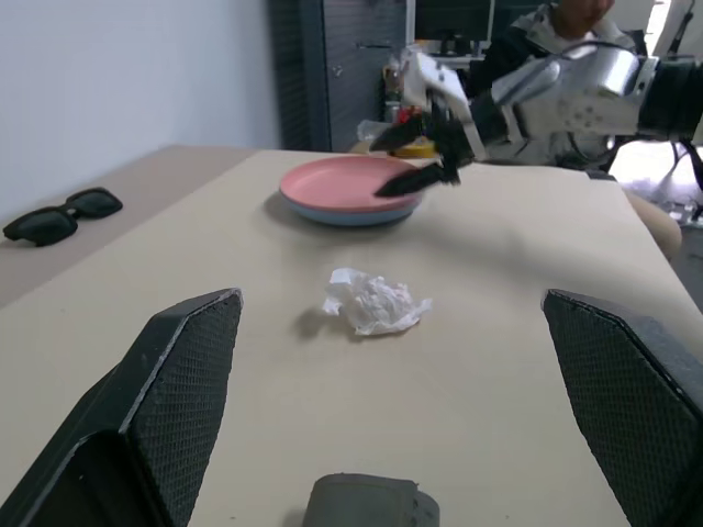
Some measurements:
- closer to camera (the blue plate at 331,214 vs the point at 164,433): point at 164,433
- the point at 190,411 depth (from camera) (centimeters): 7.3
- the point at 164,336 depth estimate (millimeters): 72
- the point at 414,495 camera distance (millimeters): 197
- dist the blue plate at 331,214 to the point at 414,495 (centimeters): 33.8
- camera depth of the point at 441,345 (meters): 0.332
